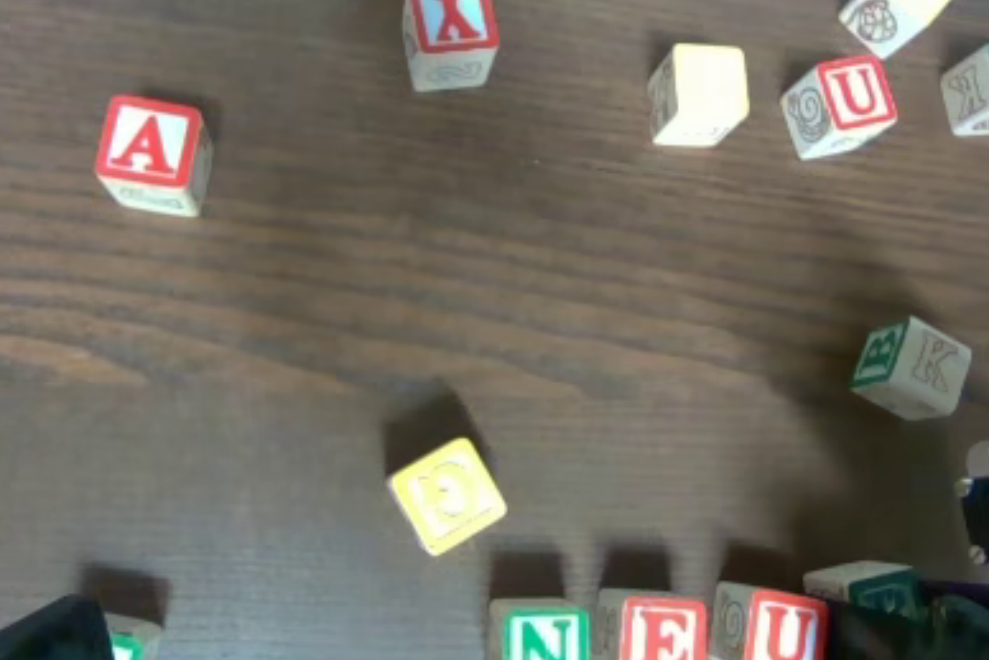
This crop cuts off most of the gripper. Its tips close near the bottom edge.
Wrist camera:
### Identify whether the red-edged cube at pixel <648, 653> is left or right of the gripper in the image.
Right

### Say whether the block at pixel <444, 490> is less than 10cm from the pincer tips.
Nope

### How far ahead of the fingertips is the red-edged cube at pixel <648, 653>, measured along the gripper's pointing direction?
~138mm

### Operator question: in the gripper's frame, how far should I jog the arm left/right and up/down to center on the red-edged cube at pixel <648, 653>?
Right 49mm; down 145mm

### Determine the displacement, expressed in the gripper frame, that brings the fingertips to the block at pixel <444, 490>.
Left 20mm; down 92mm; forward 159mm

